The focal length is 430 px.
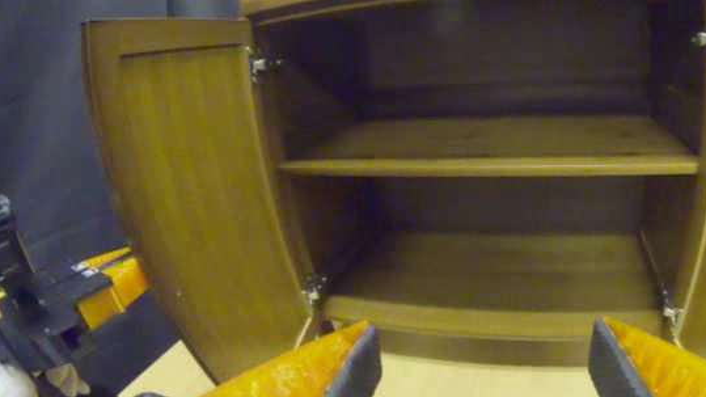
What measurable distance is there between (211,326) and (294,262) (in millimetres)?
189

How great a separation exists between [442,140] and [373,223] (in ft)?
1.285

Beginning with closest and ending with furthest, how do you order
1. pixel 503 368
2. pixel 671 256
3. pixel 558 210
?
pixel 671 256, pixel 503 368, pixel 558 210

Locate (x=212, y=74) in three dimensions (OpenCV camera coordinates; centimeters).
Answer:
(-18.0, -16.2, 46.9)

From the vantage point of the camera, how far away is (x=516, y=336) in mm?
533

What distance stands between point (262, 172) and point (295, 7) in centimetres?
24.7

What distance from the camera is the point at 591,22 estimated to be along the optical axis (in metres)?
0.613

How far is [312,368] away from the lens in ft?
0.405

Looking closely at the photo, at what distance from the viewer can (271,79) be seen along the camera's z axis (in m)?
0.563

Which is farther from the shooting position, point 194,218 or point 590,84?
point 590,84

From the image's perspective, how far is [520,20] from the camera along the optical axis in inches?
26.47

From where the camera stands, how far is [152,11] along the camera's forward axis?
101.1cm

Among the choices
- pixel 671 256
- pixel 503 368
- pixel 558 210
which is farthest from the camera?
pixel 558 210

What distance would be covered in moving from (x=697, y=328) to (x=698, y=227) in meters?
0.144

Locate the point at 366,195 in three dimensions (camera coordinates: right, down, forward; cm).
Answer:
(2.7, -0.6, 88.9)

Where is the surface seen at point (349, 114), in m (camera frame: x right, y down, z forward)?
(-0.012, -0.181, 0.792)

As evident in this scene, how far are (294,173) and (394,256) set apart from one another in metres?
0.347

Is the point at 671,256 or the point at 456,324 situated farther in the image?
the point at 456,324

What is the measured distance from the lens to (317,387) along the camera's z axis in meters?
0.113

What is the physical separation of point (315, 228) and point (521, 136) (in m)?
0.371

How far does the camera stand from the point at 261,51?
531 millimetres

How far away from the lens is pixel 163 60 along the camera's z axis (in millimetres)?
406

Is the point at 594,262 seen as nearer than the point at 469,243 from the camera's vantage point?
Yes
